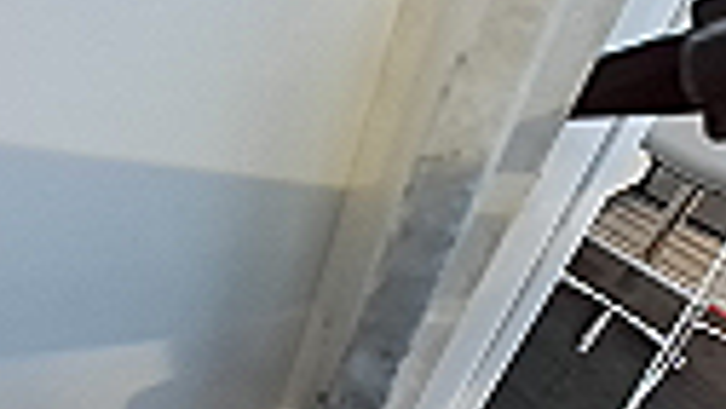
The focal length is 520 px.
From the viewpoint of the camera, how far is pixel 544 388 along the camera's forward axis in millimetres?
1543

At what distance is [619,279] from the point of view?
222.3cm

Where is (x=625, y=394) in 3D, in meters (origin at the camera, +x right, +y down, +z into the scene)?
(0.842, 0.611, 1.624)

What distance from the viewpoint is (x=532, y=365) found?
5.317ft

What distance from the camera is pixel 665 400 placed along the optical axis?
65.00 inches

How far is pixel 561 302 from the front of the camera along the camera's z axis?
1968mm

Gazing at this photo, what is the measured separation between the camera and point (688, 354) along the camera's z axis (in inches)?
75.59

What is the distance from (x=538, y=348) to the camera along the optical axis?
5.588 feet

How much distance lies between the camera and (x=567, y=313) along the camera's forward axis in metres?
1.927

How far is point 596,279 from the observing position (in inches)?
85.27
